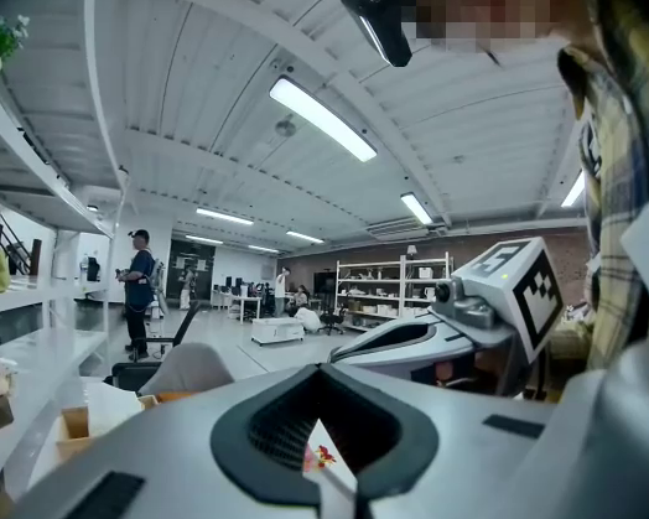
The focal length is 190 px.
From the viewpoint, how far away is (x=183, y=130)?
5.926 ft

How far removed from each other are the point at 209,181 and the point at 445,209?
183.62 inches

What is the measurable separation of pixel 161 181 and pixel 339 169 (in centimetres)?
338.1

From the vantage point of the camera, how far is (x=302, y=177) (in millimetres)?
3066

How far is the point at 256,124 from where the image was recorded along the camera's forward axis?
75.46 inches

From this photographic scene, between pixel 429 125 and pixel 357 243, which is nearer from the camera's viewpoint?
pixel 429 125

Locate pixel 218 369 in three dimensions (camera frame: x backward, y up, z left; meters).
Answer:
(-0.815, -0.585, 0.563)

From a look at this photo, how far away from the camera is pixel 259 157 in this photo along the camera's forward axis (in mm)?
2533

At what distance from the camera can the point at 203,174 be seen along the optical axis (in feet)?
9.11

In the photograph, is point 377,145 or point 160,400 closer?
point 160,400

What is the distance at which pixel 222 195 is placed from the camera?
3.56 meters

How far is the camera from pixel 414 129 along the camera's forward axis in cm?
186.2

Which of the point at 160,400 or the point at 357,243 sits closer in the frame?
the point at 160,400

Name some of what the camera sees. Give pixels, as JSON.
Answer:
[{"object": "flower", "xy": [318, 456]}]

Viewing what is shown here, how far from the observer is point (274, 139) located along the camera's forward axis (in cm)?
218.0

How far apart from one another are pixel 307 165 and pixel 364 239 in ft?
9.74

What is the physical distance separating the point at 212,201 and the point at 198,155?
5.774 ft

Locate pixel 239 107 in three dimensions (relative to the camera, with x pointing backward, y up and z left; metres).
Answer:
(-1.633, 1.681, 0.891)
